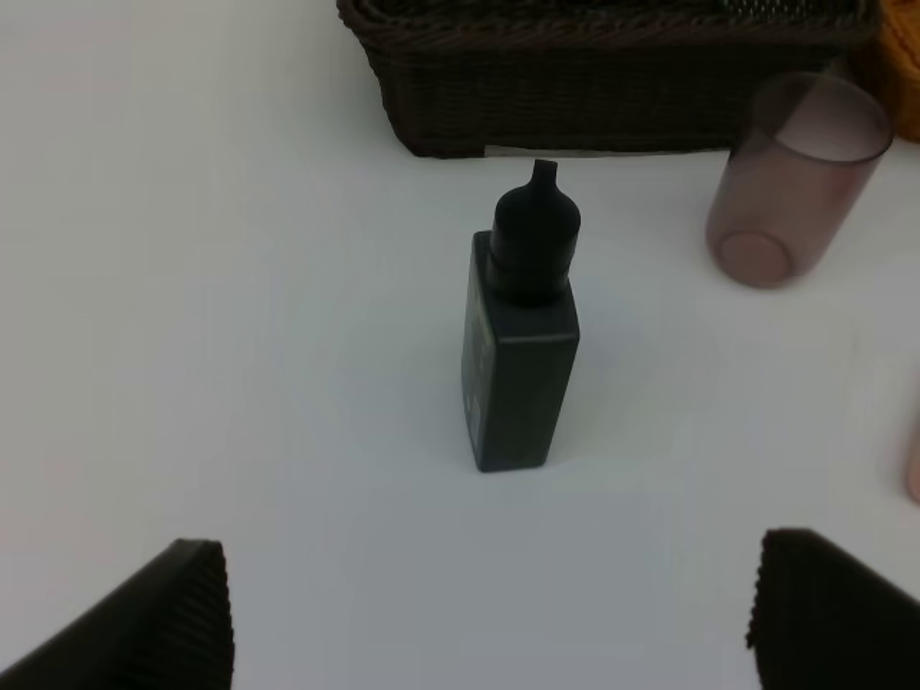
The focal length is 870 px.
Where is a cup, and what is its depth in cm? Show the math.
Pixel: (794, 180)
Endpoints: (738, 146), (846, 215)
Apparent size = √((846 - 738)² + (215 - 146)²) = 128 px
Physical size ≈ 6.4 cm
Depth = focal length · physical size / apparent size = 870 · 6.4 / 128 = 43.5 cm
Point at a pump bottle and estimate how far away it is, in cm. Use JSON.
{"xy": [521, 338], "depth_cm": 32.9}
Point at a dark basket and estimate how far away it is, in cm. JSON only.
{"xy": [603, 72], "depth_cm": 48.6}
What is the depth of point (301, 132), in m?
0.554
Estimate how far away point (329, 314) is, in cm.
46.6
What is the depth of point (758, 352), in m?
0.466
